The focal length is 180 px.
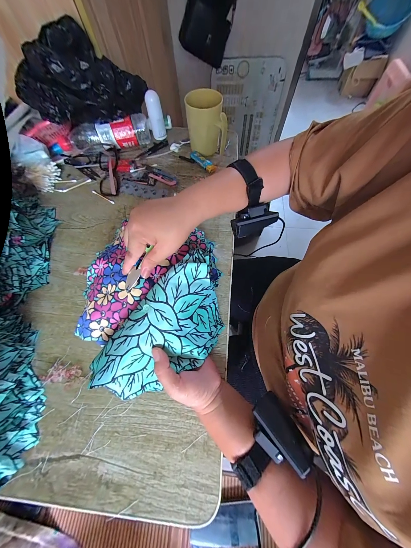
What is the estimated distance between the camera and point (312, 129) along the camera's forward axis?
0.235 metres

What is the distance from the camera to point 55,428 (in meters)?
0.265

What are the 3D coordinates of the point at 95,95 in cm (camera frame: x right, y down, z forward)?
(-22.8, -36.8, 37.6)

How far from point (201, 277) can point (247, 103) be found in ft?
4.431

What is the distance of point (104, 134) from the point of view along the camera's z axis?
1.469 ft

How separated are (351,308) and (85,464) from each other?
1.267ft

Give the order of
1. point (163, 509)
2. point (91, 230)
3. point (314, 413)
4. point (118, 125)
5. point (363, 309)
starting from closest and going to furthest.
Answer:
1. point (363, 309)
2. point (314, 413)
3. point (163, 509)
4. point (91, 230)
5. point (118, 125)

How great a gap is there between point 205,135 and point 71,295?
1.579 feet

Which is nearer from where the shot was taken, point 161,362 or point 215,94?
point 161,362

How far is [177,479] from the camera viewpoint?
242 millimetres

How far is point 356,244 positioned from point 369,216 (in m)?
0.026

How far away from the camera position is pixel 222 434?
22.0cm

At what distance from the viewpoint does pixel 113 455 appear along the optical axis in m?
0.252

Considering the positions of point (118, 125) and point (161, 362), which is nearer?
point (161, 362)

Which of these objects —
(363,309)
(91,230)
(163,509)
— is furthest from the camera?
(91,230)

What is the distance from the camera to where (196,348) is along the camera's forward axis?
10.05 inches

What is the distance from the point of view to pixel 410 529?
116mm

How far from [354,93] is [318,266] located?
278.4cm

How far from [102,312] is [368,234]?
0.328 meters

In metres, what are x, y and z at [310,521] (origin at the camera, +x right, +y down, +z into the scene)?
(0.099, 0.234, 0.172)

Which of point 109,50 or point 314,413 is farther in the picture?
point 109,50

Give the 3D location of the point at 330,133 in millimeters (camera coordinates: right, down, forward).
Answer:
(148, -166, 215)

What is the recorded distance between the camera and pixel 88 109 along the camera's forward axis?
0.396m
